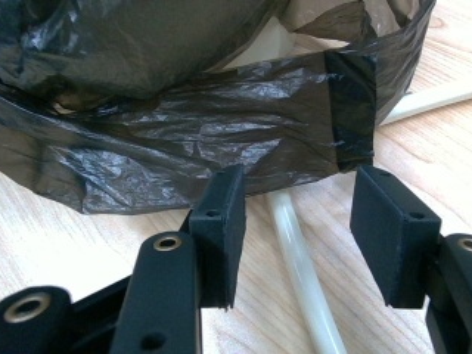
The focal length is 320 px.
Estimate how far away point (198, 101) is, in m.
0.093
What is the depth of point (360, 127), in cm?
9.8
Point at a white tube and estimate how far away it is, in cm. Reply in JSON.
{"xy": [314, 309], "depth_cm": 13.0}
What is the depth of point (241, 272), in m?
0.145
